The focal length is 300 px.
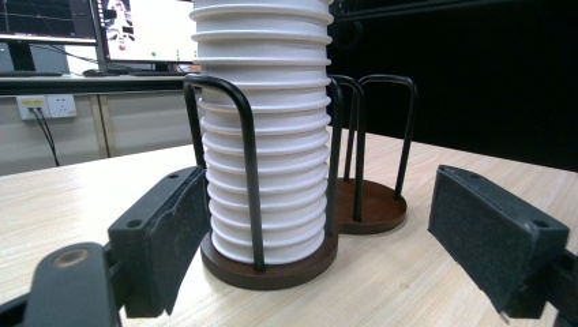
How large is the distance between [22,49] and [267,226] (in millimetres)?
1827

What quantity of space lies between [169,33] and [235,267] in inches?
69.31

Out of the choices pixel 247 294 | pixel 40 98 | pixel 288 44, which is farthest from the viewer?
pixel 40 98

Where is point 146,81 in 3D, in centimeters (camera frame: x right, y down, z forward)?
(-61.7, -35.9, 128.3)

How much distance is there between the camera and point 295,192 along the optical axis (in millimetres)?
180

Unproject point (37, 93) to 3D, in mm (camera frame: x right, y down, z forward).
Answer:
(-936, -261, 1093)

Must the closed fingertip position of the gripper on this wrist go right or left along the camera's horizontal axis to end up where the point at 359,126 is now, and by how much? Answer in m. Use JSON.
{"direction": "right", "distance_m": 0.044}

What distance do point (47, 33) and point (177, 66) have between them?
610 mm

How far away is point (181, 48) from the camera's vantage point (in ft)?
5.55

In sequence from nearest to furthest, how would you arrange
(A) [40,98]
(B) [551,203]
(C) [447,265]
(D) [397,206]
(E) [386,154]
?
1. (C) [447,265]
2. (D) [397,206]
3. (B) [551,203]
4. (E) [386,154]
5. (A) [40,98]

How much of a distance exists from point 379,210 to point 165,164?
312 millimetres

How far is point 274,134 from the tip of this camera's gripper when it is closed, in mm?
59

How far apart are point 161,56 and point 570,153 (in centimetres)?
176.2

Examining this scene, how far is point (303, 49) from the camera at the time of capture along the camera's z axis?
0.16m

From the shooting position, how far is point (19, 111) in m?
1.09

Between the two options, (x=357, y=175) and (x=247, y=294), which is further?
(x=357, y=175)

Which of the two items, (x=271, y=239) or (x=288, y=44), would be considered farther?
(x=271, y=239)

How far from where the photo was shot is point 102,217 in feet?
0.90

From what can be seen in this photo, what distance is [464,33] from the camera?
82.7cm

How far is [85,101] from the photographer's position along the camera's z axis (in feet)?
4.06

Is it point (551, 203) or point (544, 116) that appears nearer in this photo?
point (551, 203)

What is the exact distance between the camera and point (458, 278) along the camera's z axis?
0.20 meters

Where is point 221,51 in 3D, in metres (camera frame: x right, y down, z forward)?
(-0.035, -0.060, 0.156)

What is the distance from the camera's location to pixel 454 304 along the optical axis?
0.579 feet

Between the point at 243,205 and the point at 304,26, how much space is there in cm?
10.7

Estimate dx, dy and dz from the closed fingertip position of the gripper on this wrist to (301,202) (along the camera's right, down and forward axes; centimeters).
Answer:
(-0.2, 1.8, 7.1)

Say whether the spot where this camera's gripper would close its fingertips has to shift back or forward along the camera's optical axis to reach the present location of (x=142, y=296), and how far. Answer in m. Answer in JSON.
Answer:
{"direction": "back", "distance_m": 0.049}
